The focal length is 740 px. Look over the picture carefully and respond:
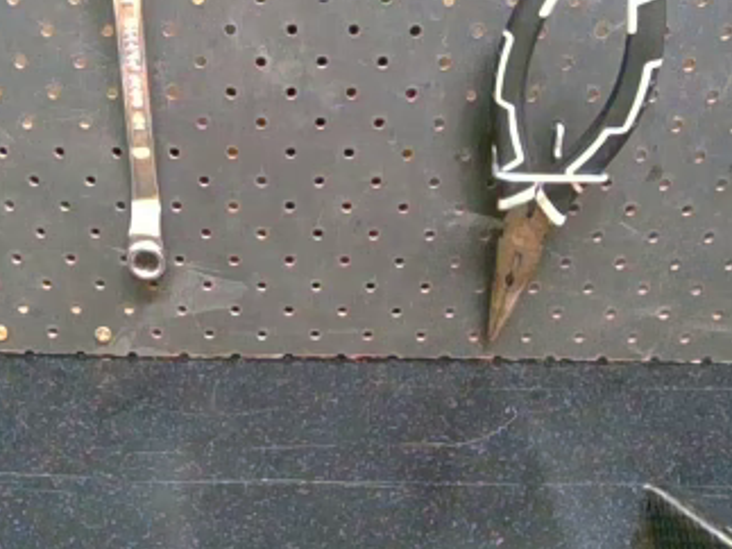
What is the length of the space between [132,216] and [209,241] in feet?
0.123

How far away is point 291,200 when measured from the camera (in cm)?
33.3

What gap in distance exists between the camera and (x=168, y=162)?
0.320 metres

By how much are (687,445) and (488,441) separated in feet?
0.281

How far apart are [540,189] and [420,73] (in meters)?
0.070

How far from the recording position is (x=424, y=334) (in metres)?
0.367

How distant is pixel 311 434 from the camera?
1.055 ft

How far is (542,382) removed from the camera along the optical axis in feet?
1.207

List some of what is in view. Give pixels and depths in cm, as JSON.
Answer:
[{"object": "wrench", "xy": [130, 82], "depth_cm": 29.5}]

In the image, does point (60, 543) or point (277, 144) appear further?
point (277, 144)

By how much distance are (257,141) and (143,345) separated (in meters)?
0.118

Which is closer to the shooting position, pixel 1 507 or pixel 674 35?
pixel 1 507

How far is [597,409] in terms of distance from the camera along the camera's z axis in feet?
1.158

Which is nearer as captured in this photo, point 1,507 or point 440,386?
point 1,507

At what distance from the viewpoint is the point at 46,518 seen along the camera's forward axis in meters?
0.268

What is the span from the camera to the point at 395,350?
0.369 meters

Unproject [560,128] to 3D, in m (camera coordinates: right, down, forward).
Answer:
(0.083, -0.064, 0.333)

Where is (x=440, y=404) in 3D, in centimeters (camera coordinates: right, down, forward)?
(3.3, 6.0, 34.6)
